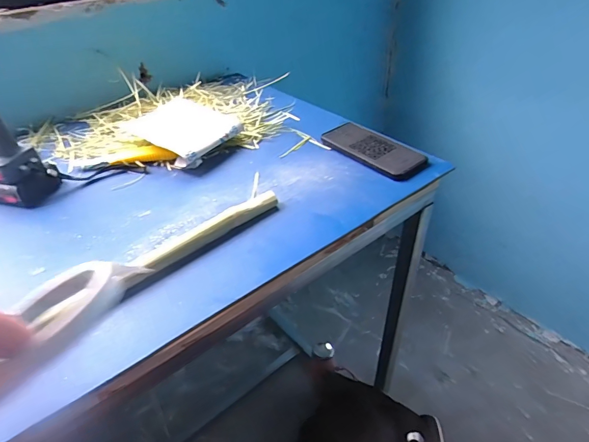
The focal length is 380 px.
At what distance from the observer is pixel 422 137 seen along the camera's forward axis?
1411 millimetres

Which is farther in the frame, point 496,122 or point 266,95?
point 496,122

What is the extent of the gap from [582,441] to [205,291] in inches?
53.64

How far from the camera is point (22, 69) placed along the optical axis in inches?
26.78

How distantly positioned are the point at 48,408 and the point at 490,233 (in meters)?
1.387

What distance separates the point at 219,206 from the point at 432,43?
878mm

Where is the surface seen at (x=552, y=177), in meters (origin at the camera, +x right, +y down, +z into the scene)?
(0.588, -0.098, 0.876)

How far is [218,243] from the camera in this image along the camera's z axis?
46.1cm

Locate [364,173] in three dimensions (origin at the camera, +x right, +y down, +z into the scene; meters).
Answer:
(0.104, -0.071, 0.571)

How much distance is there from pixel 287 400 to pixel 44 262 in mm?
810

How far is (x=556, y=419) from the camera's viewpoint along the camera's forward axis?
3.983 ft

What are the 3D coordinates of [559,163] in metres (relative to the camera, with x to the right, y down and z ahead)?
(0.534, -0.116, 0.774)

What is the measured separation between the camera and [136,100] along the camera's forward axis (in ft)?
2.463

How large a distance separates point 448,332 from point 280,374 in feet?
2.175

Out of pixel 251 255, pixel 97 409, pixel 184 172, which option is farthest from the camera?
pixel 97 409

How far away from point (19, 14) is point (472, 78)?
944 millimetres

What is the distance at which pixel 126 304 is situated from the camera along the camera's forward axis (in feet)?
1.291

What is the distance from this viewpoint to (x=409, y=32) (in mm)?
1142

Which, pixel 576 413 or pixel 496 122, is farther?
pixel 576 413

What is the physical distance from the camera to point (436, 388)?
1258 millimetres

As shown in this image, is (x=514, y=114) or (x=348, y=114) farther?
(x=348, y=114)

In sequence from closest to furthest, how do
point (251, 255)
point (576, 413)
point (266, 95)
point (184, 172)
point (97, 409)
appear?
point (251, 255) → point (184, 172) → point (266, 95) → point (97, 409) → point (576, 413)

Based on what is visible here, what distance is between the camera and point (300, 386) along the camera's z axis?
3.662 feet
